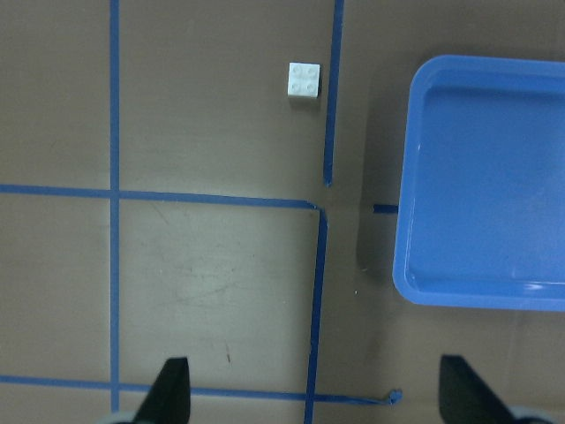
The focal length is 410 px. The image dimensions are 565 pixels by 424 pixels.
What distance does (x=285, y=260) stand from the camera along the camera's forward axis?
477 mm

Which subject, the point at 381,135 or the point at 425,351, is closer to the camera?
the point at 381,135

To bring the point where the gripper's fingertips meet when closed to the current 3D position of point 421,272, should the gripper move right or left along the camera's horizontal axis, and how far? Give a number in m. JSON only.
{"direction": "right", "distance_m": 0.147}

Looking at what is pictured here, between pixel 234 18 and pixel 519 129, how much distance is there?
1.094 ft

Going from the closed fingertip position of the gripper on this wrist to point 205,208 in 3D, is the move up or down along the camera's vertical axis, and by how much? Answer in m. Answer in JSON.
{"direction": "up", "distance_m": 0.064}

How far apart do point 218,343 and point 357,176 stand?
25.8cm

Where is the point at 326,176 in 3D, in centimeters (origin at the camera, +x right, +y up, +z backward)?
(4.7, 4.2, -46.2)

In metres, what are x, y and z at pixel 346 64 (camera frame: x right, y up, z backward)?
(0.067, 0.161, -0.443)

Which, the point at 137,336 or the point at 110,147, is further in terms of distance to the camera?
the point at 137,336

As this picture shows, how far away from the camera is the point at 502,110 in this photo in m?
0.448

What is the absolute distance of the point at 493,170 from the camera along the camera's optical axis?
18.03 inches

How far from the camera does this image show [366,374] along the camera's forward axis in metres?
0.500

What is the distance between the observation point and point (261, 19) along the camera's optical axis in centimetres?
43.7

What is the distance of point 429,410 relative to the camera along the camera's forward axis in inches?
19.98

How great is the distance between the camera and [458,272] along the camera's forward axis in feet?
1.565

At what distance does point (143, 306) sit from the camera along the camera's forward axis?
487 mm

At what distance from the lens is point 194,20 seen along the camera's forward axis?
43.7cm

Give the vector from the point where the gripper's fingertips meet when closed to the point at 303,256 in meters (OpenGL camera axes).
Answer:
(0.009, 0.008, -0.316)

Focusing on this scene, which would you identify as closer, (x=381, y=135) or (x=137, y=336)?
(x=381, y=135)

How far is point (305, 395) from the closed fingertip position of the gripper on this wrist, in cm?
38.3

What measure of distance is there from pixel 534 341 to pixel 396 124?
312mm

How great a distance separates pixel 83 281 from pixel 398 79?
427 millimetres

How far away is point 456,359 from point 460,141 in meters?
0.366

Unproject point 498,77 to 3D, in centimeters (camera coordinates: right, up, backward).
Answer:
(22.1, 14.1, -42.3)

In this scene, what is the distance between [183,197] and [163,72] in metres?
0.137
